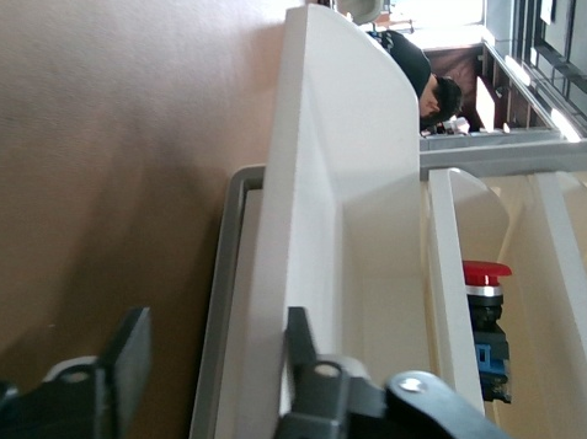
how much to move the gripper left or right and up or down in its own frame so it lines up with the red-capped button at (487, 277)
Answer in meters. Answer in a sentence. The alignment correction needed for the red-capped button at (487, 277) in the end effector's frame is 0.155 meters to the right and 0.023 meters down.
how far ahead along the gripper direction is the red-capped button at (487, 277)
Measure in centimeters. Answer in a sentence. Counting only the direction the gripper points, the red-capped button at (487, 277) is ahead of the jaw tips by 12.0 centimeters.
